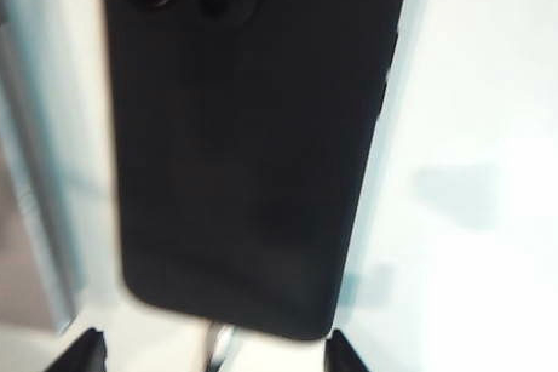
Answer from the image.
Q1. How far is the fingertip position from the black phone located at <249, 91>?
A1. Around 7.5 centimetres, I'd say.

